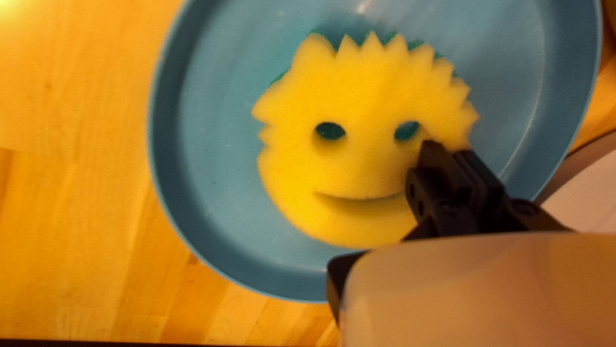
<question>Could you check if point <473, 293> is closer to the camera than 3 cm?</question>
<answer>no</answer>
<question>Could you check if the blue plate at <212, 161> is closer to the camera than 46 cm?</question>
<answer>yes</answer>
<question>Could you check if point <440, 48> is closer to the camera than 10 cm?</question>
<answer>no</answer>
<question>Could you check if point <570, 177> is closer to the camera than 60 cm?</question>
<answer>yes</answer>
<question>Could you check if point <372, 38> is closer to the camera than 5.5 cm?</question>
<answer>no</answer>
